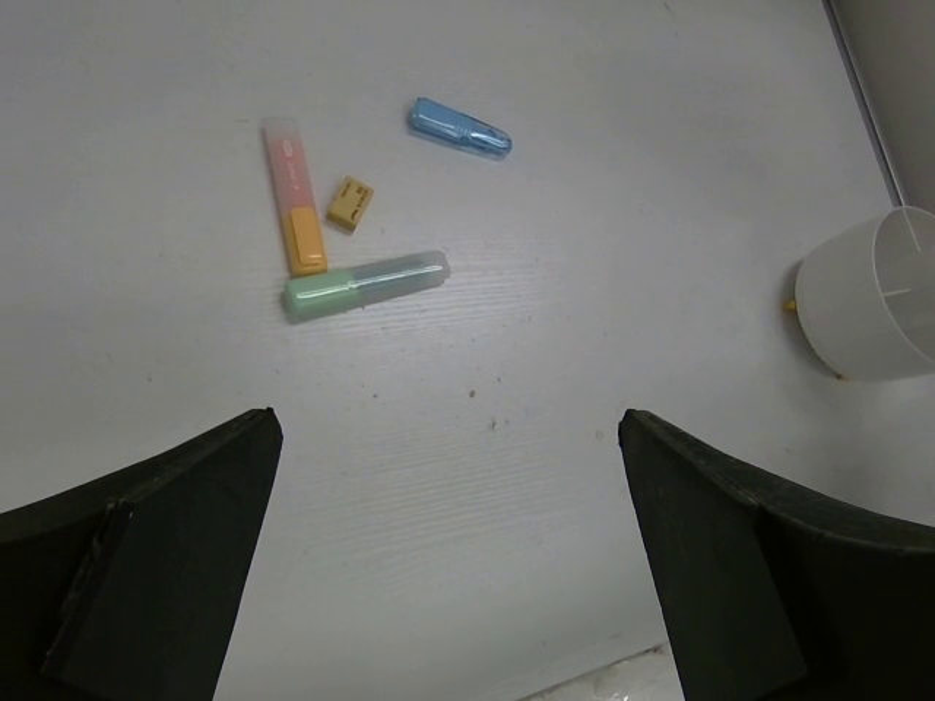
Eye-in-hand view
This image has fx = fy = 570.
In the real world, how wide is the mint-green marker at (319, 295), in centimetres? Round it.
Around 3 cm across.

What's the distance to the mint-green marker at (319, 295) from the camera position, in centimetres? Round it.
Approximately 37 cm.

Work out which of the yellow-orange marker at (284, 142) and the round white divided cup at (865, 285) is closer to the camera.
The yellow-orange marker, I think.

